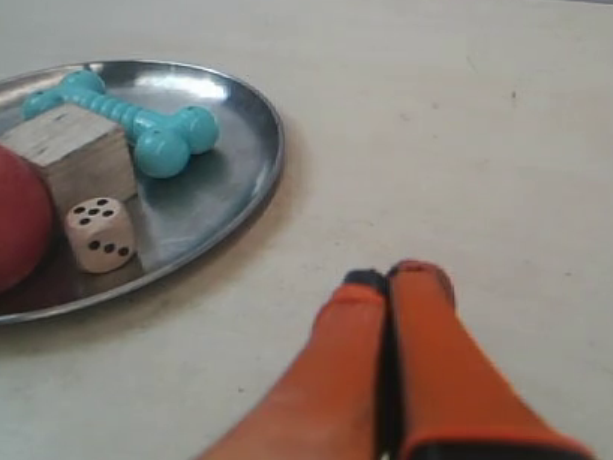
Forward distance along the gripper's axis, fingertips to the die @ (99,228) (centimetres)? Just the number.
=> 23.4
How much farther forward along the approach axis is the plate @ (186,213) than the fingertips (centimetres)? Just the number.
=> 28.3
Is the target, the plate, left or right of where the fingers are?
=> left
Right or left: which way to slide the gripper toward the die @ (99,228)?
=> left
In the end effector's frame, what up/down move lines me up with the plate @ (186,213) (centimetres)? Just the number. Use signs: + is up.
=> -12.3
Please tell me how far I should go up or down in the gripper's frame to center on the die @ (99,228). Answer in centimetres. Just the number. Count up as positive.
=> -10.6
